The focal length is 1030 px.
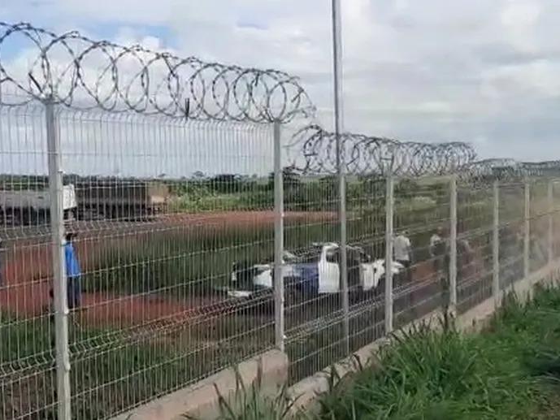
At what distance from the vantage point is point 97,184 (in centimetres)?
528

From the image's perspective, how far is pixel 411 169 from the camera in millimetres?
10059

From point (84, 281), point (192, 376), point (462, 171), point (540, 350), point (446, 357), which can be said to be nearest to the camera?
point (84, 281)

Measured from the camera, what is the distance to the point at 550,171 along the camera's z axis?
18.8m

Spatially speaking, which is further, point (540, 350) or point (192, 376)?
point (540, 350)

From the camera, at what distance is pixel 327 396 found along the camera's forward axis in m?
7.32

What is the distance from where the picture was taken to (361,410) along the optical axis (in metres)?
7.01

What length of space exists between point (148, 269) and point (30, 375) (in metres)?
0.99

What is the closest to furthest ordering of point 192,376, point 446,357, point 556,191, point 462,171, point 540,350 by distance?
point 192,376, point 446,357, point 540,350, point 462,171, point 556,191

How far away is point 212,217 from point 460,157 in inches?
229

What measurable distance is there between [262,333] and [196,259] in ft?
4.11

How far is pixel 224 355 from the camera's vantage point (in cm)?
683

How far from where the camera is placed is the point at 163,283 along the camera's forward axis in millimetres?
5996

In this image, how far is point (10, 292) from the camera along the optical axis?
4712 millimetres

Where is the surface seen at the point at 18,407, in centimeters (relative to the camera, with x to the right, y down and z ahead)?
(-134, 101, 530)

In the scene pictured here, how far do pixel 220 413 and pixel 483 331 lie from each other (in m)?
5.76

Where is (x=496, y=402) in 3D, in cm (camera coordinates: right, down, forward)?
(165, 147, 781)

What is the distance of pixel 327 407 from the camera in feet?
23.6

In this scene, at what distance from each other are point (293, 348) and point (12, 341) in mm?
3027

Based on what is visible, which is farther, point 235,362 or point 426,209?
point 426,209

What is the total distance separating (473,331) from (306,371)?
3289 mm

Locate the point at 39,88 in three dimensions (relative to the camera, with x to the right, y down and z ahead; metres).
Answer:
(-1.09, -0.55, 4.68)

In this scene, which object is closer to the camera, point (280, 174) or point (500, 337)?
point (280, 174)
